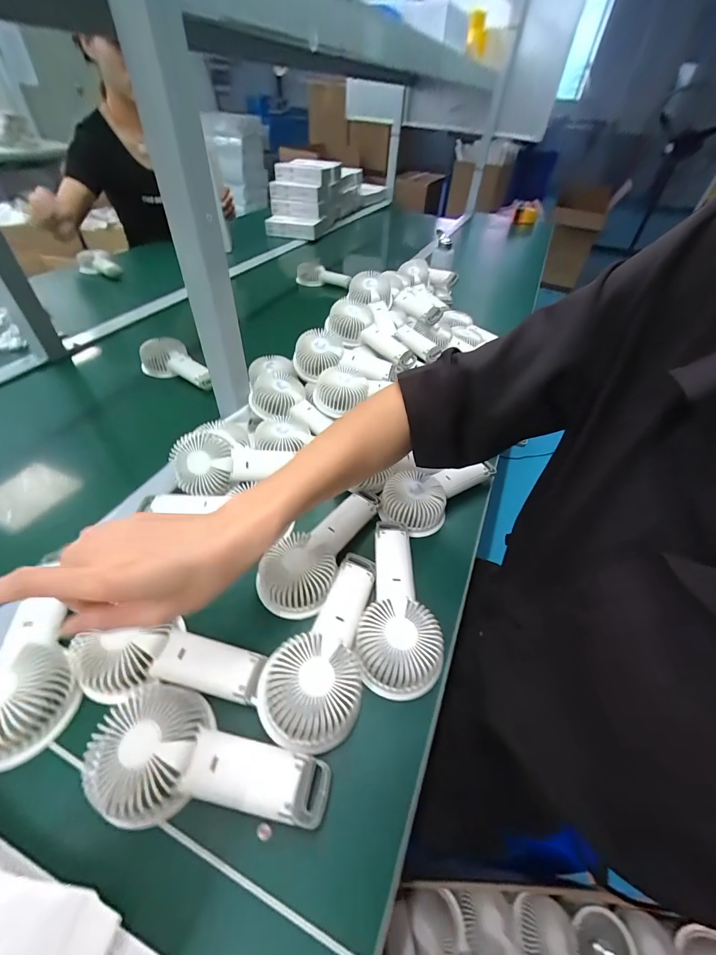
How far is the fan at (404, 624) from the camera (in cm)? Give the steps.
Opposite edges: (403, 529), (380, 696)
Physical size: about 18.0 cm
Size in the image = sqrt((403 - 380)^2 + (696 - 529)^2) = 169 px
Focal length: about 360 px
Depth = focal length * physical size / size in the image = 360 * 18.0 / 169 = 38.3 cm
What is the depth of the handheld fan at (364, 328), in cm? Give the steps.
Opposite edges: (336, 302), (409, 368)
Physical size: about 18.1 cm
Size in the image = sqrt((409 - 336)^2 + (368 - 302)^2) = 98 px
Depth = focal length * physical size / size in the image = 360 * 18.1 / 98 = 66.5 cm
